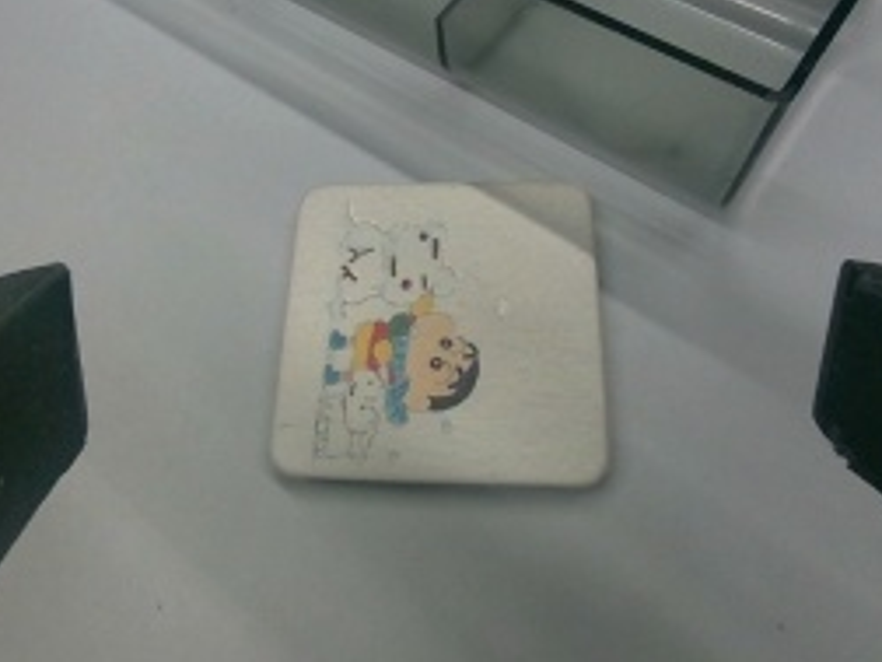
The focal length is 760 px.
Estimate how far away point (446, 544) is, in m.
0.127
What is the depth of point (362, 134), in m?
0.166
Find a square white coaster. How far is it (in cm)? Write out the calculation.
Pixel: (439, 373)
Edge pixels: (285, 336), (600, 336)
Size in pixels = 600 − 285 = 315 px
Physical size ≈ 5.7 cm
Depth = focal length × physical size ÷ size in pixels = 760 × 5.7 ÷ 315 = 13.8 cm
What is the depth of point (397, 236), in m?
0.148
